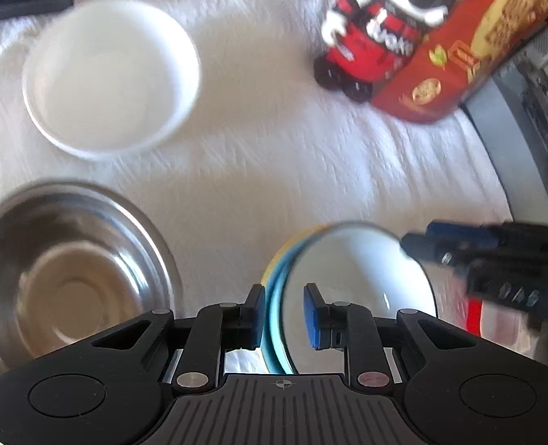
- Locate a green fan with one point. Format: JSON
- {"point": null}
- Is there a white bowl in this image? Format: JSON
- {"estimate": true}
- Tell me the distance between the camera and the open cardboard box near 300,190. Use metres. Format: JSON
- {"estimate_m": null}
- how far away is the steel bowl near 64,278 from point 180,112
Use metres. Format: JSON
- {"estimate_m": 0.160}
